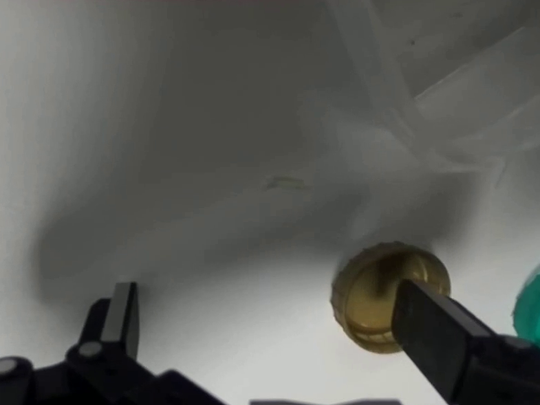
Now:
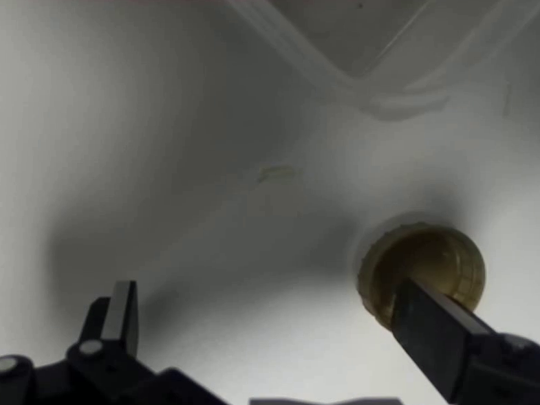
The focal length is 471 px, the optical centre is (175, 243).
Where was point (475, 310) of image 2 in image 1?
hidden
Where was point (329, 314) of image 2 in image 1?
[294, 322]
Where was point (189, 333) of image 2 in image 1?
[160, 308]
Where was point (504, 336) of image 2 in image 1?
on the gripper
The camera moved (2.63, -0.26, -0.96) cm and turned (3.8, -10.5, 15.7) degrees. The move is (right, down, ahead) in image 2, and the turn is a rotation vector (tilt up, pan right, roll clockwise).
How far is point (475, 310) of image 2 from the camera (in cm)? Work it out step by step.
In image 1: hidden, so can't triangulate
Estimated depth ≈ 17.1 cm
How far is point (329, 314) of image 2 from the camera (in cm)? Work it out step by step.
In image 1: (294, 322)
Lens distortion: small
Without the rotation = (294, 322) rotated by (-3.8, 10.5, -15.7) degrees = (416, 310)
Shift in x = 416 - 329 = 87 px
Pixels from centre = 416 - 175 = 241 px
Depth = (focal length · move right - pixels from centre · move ahead) / shift = (471 · 2.63 - 241 · (-0.96)) / 87 = (1238.73 - (-231.36)) / 87 = 1470.09 / 87 = 16.9 cm
